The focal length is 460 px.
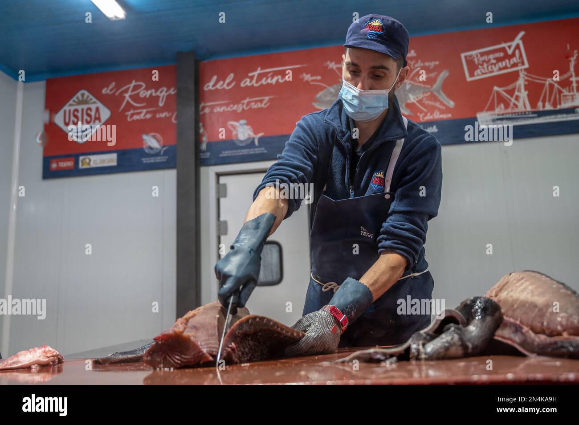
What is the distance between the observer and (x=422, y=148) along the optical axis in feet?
5.68

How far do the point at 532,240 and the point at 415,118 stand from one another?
1.60 metres

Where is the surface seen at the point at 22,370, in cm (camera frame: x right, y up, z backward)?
(-75, -45, -130)

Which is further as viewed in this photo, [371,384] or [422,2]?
[422,2]

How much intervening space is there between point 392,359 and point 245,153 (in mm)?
4007

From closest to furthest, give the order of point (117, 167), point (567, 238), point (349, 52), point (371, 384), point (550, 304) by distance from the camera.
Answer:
point (371, 384)
point (550, 304)
point (349, 52)
point (567, 238)
point (117, 167)

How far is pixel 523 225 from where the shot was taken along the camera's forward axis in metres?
4.34

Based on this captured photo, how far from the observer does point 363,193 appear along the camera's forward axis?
1.79 metres

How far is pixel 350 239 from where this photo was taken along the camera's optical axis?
183 centimetres

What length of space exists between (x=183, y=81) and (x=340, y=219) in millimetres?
3700

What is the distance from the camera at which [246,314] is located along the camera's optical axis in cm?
152

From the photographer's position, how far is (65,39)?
4.79 meters

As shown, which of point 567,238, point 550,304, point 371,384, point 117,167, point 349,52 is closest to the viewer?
point 371,384

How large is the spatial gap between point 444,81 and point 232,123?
2213 millimetres

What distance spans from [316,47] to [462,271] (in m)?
2.76

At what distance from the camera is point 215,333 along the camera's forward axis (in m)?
1.17

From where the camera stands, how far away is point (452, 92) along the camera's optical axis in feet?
15.0

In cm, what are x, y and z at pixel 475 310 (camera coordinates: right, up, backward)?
(44, -23, -109)

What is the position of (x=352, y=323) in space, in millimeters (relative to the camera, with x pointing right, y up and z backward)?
(246, -433, -1792)

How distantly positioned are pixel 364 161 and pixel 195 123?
11.4 feet

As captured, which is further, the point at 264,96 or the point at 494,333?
the point at 264,96

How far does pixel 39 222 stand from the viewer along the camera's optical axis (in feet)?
17.0
